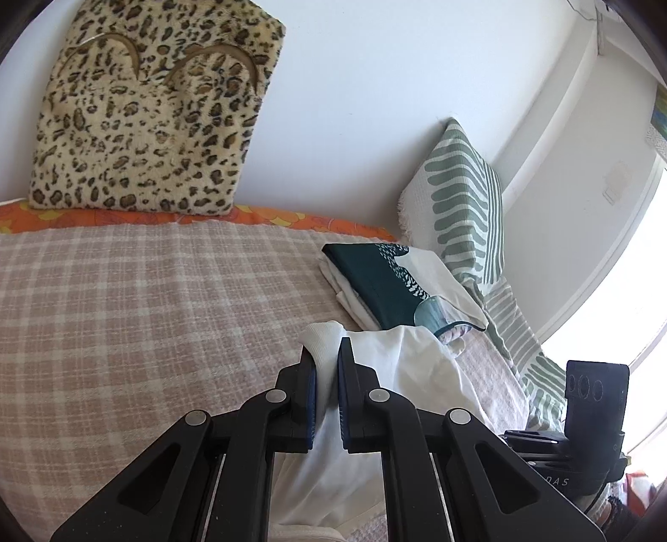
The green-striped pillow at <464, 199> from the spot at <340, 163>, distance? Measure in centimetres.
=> 36.4
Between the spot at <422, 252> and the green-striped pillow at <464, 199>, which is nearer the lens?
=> spot at <422, 252>
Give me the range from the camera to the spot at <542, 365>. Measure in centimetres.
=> 79.4
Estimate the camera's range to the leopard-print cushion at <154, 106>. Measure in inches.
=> 9.5
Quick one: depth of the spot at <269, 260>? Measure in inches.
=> 14.1
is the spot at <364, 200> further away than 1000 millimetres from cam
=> nope
